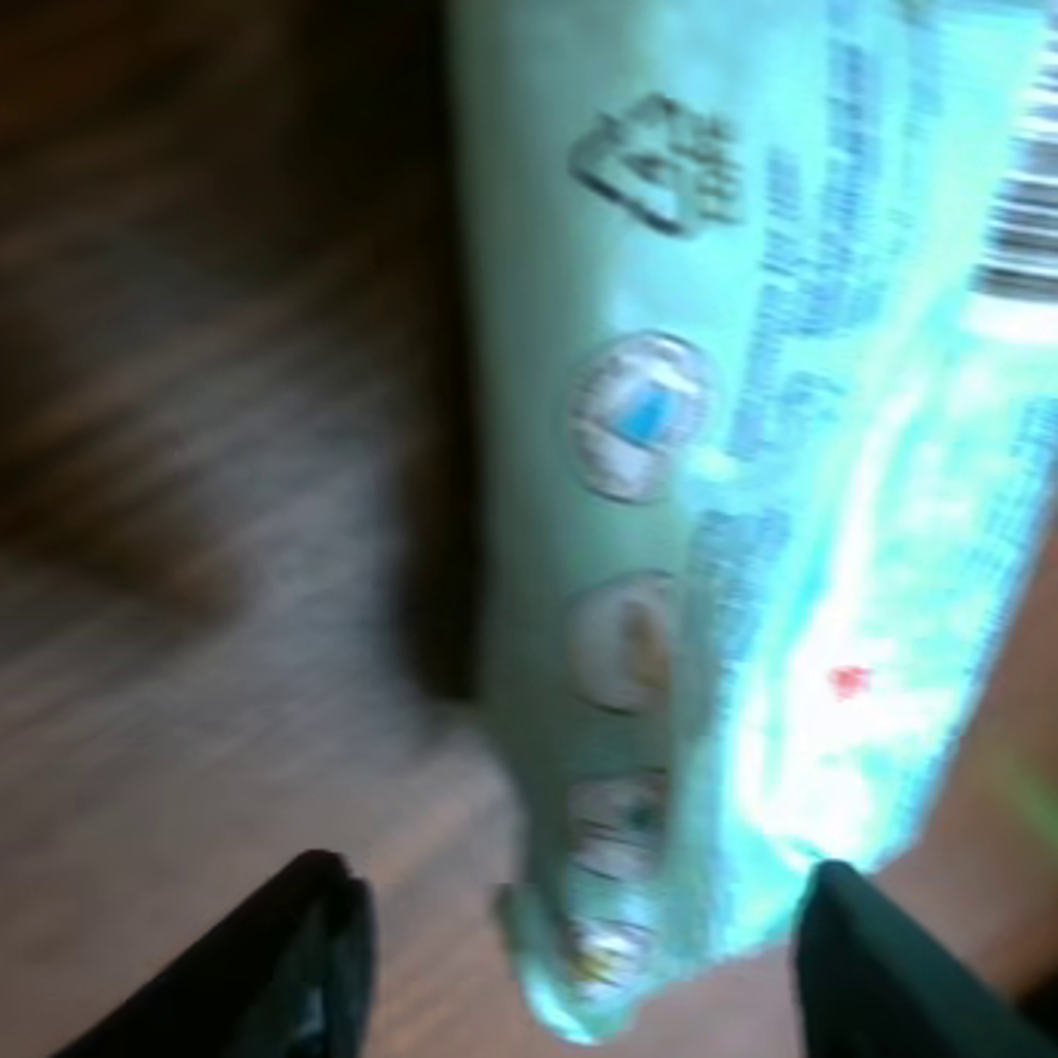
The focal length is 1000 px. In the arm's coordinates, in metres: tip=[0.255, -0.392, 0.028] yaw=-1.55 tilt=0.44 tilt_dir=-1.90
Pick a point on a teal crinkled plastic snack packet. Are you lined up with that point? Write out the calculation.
Teal crinkled plastic snack packet: pixel (823, 200)
Going straight down, the gripper lands at: (516, 818)
Gap right in the picture ≈ 0.025 m
Gap up in the picture ≈ 0.061 m
Picture right, in the arm's axes = (cos(yaw), sin(yaw)) = (cos(-1.55), sin(-1.55)) = (0.021, -1.000)
Picture up, in the arm's axes = (-sin(yaw), cos(yaw)) = (1.000, 0.021)
Move = gap right · picture right + gap up · picture up = 0.025 · (0.021, -1.000) + 0.061 · (1.000, 0.021) = (0.062, -0.024) m
New position = tip + move = (0.255, -0.392) + (0.062, -0.024) = (0.317, -0.416) m
Distance to move = √(0.062² + (-0.024)²) = 0.066 m
Lined up (within 0.02 m)? 0.066 ≥ 0.02, so no
